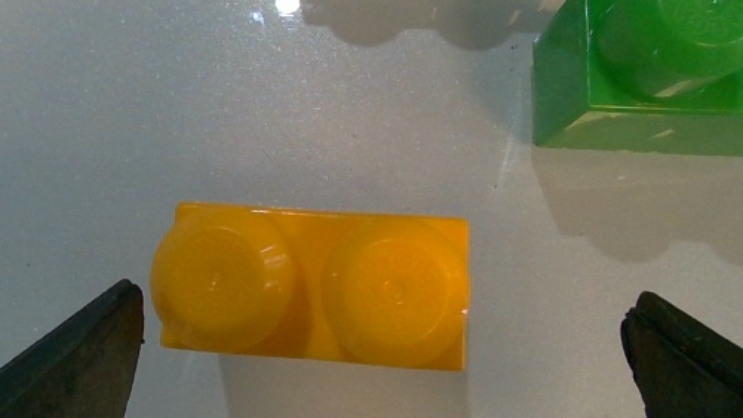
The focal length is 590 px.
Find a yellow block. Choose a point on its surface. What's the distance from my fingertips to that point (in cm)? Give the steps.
Where the fingertips would meet: pixel (379, 305), depth: about 10.2 cm
Yellow block: pixel (364, 288), depth: about 9.9 cm
Ahead = object depth - fingertip depth = 9.9 - 10.2 = -0.3 cm
Right of the fingertips: about -0.3 cm
Down from the fingertips: about -0.3 cm
Straight-line distance = sqrt(ahead^2 + right^2 + down^2) = sqrt((-0.3)^2 + (-0.3)^2 + (-0.3)^2) = 0.5 cm
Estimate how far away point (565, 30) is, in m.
0.14
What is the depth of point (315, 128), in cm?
17.1
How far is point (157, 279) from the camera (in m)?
0.10
